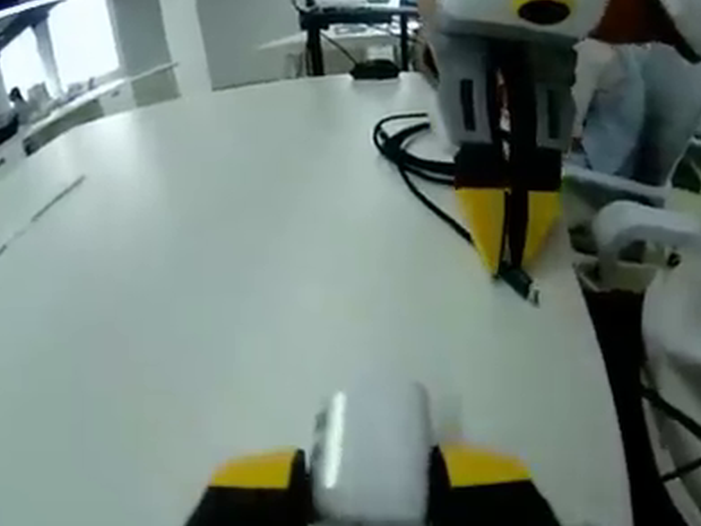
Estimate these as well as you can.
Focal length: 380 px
Q: Along the viewing direction, how far away is the point at column 585, row 356? No need to be exact. Tell me briefly.
A: Depth: 0.15 metres.
Q: Estimate how far from the lens the point at column 504, row 298 is. No need to be exact. Tell me briefly.
A: It's about 0.19 metres away.
Q: Give me the range from the camera to the point at column 284, row 392. No need to be exact. Tell me briefly.
A: I'd say 0.16 metres.
Q: What's the straight distance from the point at column 280, row 390 over to the point at column 585, row 356? No need to be exact. Tell me briefly.
A: About 0.14 metres.
Q: Let me know whether the point at column 176, row 43 is farther from the camera than 2.2 metres. (yes/no)
A: Yes
Q: Is the point at column 309, row 336 nearer than 0.08 metres to the camera or not? (yes/no)
A: No
Q: Using depth, how far is the point at column 284, row 392 from the point at column 176, row 43? No need to be exact. Tell me briefly.
A: Straight line: 4.70 metres.
